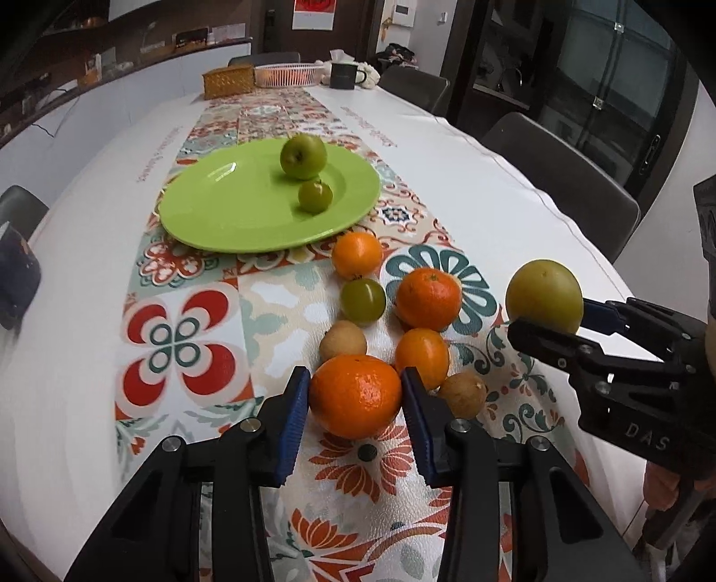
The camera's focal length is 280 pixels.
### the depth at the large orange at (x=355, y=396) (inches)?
~4.1 in

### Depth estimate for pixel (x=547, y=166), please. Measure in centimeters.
~38.6 cm

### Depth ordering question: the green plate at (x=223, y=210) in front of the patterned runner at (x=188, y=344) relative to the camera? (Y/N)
N

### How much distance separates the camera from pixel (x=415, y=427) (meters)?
~0.086 m

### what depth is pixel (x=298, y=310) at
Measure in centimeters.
~17.8 cm

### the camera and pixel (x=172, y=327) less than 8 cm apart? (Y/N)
N

